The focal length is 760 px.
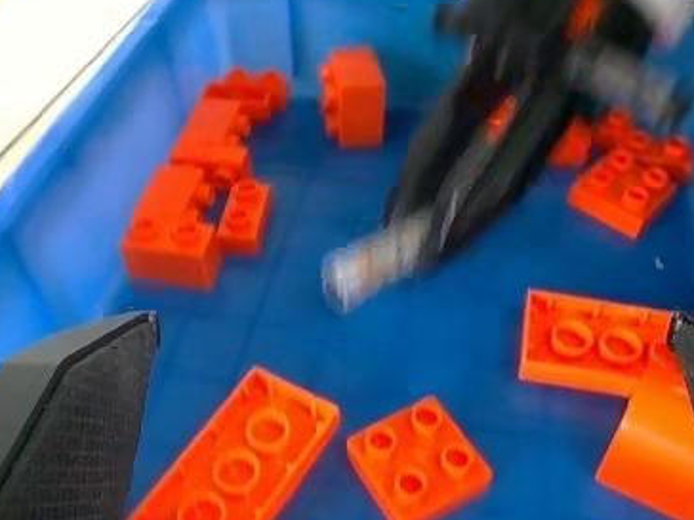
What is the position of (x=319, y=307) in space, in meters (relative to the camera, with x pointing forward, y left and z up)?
(0.254, 0.009, -0.017)

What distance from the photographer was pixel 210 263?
259 mm

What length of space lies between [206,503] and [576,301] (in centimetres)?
12.8

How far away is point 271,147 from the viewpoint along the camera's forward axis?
0.317m

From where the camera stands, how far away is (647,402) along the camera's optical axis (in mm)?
195

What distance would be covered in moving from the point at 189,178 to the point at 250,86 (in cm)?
6.9

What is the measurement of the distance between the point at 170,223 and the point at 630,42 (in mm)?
161

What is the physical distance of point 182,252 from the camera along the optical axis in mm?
252

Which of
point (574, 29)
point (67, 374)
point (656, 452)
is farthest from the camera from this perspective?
point (574, 29)

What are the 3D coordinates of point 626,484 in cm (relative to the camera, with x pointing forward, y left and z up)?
(20.4, -7.7, -6.3)

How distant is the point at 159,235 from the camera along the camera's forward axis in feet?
0.850

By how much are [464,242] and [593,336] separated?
50 millimetres

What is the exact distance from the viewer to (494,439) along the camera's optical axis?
8.62 inches

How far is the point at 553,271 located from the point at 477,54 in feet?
0.262

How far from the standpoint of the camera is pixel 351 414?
8.91 inches

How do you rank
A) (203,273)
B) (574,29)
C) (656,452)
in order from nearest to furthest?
1. (656,452)
2. (574,29)
3. (203,273)

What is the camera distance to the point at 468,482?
0.669 feet

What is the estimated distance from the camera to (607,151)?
1.014 ft

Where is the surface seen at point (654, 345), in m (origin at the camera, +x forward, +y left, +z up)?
(0.228, -0.094, -0.027)

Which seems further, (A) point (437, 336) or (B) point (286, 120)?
(B) point (286, 120)

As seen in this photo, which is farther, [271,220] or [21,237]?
[271,220]

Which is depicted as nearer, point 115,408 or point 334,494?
point 115,408

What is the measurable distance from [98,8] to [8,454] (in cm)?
41.0
